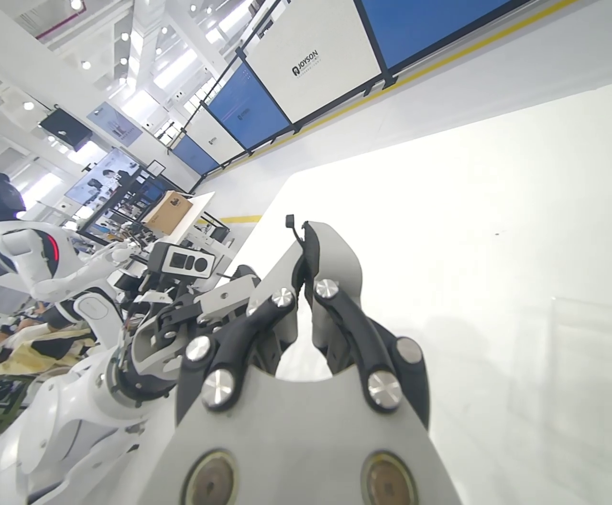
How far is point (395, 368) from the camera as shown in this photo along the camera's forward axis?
67 mm

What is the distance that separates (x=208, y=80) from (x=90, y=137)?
7.731 feet

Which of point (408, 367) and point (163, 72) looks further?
point (163, 72)

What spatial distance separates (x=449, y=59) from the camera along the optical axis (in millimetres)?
1774

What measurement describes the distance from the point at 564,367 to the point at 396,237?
205 mm

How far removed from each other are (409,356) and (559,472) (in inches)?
7.61

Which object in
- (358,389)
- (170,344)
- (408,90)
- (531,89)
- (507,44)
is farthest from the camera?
(408,90)

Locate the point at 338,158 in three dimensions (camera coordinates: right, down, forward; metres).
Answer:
(0.170, -0.747, 2.016)

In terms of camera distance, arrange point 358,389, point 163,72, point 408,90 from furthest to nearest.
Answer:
point 163,72 > point 408,90 > point 358,389

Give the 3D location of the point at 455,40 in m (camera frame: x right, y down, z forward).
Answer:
(1.172, -1.703, 1.844)

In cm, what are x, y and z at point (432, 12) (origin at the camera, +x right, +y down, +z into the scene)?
(89.1, -177.5, 167.9)

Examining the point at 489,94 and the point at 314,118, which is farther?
the point at 314,118

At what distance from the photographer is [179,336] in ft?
0.580

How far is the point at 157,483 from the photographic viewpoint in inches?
1.71

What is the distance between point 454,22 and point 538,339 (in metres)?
2.505

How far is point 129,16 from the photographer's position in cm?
353.1

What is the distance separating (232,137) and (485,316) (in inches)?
171.64

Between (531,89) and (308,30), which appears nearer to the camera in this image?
(531,89)

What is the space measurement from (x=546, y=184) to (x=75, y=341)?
7.237 ft

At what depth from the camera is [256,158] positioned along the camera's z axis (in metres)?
3.604

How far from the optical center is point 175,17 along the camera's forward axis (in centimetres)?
361.4

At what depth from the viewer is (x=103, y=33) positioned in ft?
11.382

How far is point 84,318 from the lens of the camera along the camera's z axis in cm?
111.3
